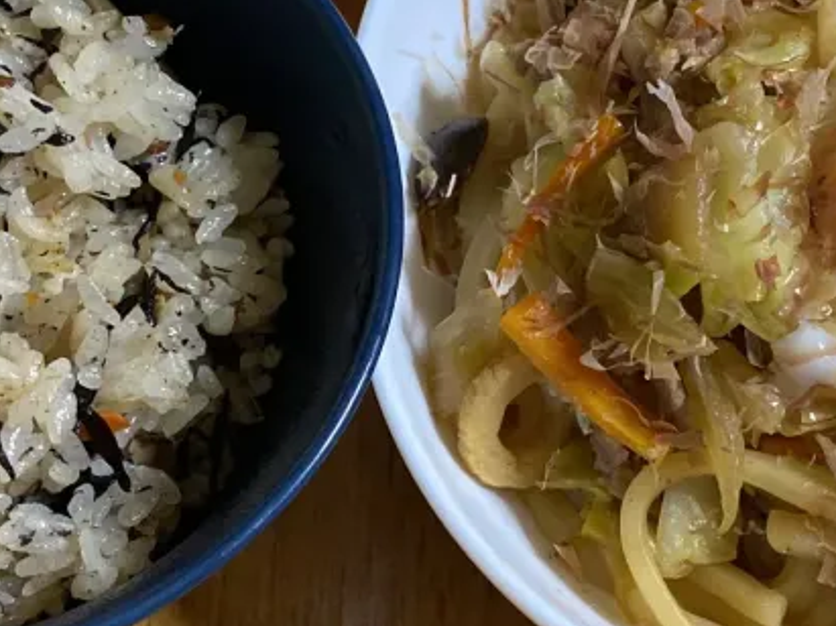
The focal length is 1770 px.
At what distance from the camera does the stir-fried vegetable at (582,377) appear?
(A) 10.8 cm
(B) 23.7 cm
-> B
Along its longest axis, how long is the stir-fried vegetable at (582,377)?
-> 2.8 cm
